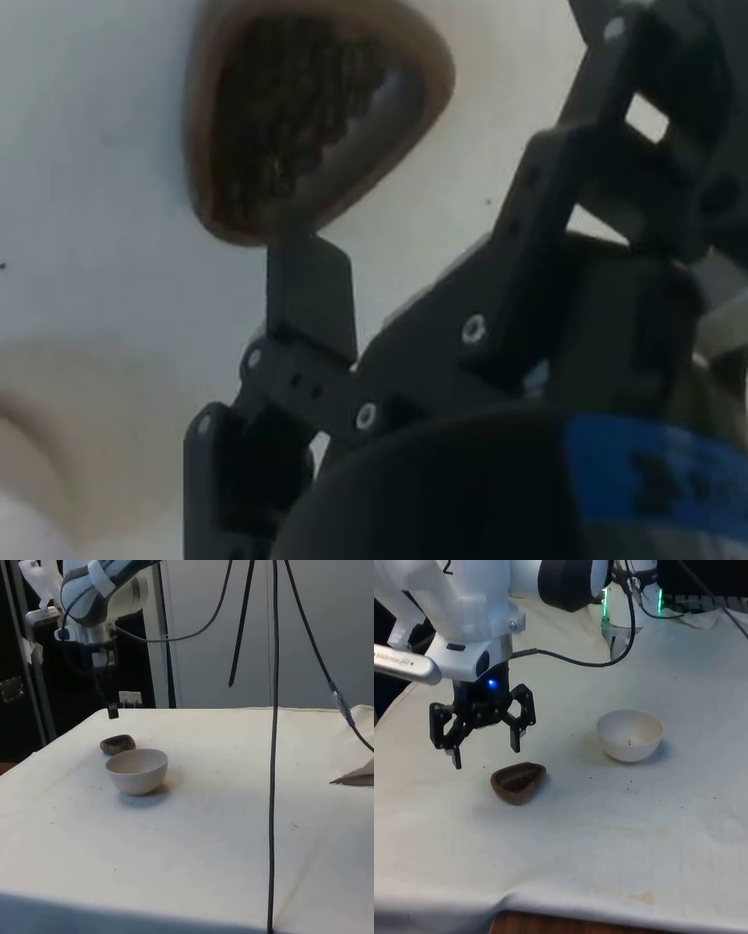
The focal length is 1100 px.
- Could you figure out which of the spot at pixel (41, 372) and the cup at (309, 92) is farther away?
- The spot at pixel (41, 372).
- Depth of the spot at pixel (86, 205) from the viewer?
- 354 millimeters.
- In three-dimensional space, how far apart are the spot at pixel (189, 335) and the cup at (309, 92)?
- 113 millimeters.
